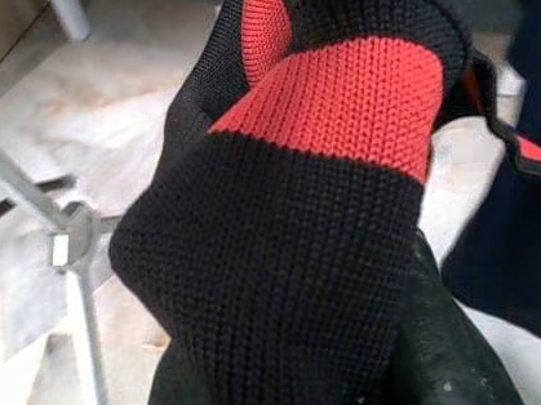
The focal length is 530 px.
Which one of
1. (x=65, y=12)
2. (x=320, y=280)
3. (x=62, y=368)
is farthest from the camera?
(x=65, y=12)

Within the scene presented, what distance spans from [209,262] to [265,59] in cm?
5.1

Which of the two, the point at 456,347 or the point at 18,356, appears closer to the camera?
the point at 456,347

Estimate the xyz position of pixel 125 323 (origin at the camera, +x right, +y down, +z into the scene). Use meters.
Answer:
(-0.234, 0.196, 0.838)

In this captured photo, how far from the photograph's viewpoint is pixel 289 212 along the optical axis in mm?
54

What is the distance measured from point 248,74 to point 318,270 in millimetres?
57

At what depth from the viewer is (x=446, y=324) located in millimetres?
62

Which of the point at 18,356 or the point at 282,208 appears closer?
the point at 282,208

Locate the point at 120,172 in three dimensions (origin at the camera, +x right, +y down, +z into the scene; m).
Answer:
(-0.291, -0.057, 1.007)

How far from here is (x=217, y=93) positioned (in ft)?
0.35

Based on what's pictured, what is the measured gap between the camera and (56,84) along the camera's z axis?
1163 mm

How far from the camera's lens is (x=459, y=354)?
59mm

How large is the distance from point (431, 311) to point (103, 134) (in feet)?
3.54

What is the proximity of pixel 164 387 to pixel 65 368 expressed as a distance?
2.763 ft

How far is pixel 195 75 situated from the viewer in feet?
0.39

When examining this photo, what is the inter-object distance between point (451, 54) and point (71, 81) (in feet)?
4.02

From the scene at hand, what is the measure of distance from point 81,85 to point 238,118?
119.7 cm

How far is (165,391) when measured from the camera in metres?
0.06

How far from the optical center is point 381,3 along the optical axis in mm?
58

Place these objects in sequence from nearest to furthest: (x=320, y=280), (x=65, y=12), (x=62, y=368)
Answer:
(x=320, y=280)
(x=62, y=368)
(x=65, y=12)

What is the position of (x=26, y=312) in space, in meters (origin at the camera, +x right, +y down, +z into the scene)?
(-0.408, 0.185, 0.862)

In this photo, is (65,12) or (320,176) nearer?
(320,176)

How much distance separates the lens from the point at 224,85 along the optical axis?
0.11m
